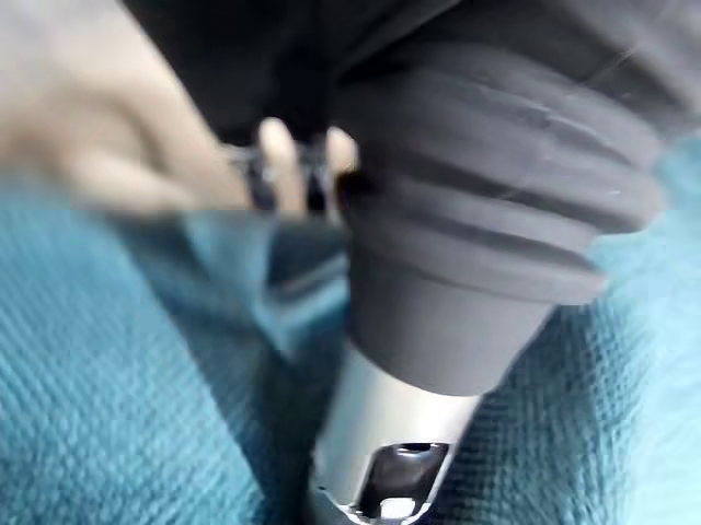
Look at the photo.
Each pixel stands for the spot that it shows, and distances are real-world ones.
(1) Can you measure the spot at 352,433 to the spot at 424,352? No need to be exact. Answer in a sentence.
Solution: A straight line from the spot at 352,433 to the spot at 424,352 would be 2 cm long.
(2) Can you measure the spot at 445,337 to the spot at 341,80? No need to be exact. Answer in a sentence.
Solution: A straight line from the spot at 445,337 to the spot at 341,80 would be 5 cm long.
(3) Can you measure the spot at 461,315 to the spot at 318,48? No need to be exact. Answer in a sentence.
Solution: A straight line from the spot at 461,315 to the spot at 318,48 would be 9 cm long.
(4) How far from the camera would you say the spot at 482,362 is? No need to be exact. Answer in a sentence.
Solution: The spot at 482,362 has a depth from the camera of 6 cm.
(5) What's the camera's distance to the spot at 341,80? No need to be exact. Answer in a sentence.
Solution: The camera sees the spot at 341,80 at a depth of 6 cm.
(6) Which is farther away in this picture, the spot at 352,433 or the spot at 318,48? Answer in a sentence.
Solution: When the spot at 352,433 and the spot at 318,48 are compared by camera distance, the farther is the spot at 318,48.
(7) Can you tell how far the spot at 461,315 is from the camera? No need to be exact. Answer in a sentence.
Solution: The distance from the camera to the spot at 461,315 is 6 cm.
